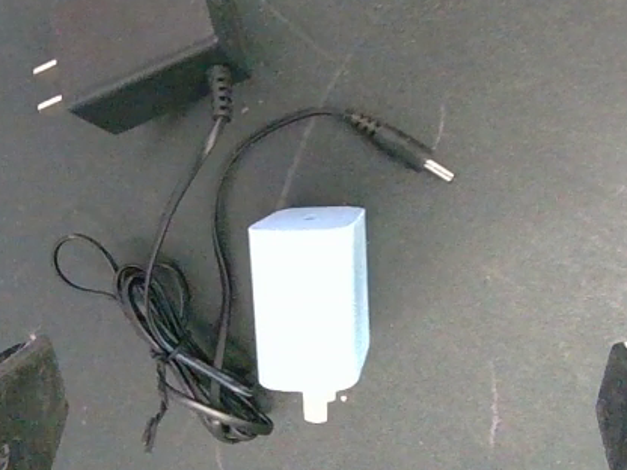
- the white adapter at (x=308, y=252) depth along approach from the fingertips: 0.05 meters
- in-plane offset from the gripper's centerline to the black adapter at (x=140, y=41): left: 0.05 meters / up: 0.04 meters
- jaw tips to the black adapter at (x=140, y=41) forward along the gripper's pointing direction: 0.09 meters
